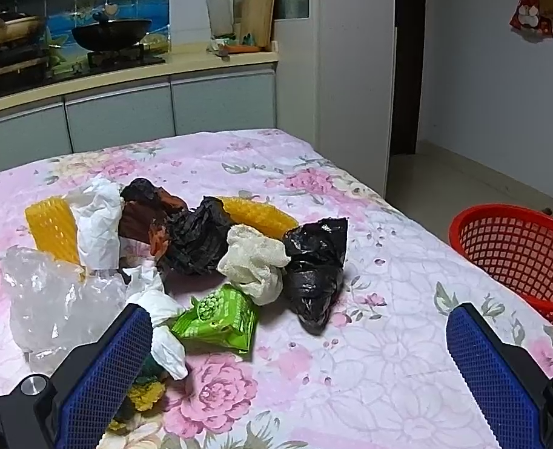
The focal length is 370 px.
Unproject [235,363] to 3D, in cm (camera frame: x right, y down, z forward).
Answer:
(-2.7, 8.9, 22.8)

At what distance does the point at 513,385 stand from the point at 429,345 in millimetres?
173

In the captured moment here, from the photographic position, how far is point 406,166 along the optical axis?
232.1cm

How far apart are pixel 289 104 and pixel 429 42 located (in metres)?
1.563

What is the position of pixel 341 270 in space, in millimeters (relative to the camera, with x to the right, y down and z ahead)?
(50, 35, 284)

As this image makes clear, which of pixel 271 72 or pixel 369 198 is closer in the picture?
pixel 369 198

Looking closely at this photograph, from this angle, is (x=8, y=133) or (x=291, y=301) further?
(x=8, y=133)

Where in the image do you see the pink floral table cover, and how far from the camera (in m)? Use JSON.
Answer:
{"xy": [358, 385], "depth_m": 0.205}

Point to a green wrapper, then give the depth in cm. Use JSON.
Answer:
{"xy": [217, 322], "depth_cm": 22.8}

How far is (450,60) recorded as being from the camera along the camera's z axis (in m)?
2.052

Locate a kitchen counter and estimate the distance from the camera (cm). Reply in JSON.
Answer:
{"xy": [55, 94], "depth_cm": 97.8}

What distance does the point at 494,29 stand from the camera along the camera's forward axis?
167.1cm

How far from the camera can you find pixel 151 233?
0.925 feet

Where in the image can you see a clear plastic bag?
(55,307)

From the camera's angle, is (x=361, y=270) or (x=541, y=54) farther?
(x=541, y=54)

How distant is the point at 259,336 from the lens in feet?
0.825

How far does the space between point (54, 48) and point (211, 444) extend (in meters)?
1.736

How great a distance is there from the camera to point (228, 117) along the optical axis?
1268 millimetres

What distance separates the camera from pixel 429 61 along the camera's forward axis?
2216 mm

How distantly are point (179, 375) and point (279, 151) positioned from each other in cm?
43.1

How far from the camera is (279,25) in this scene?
1160 millimetres
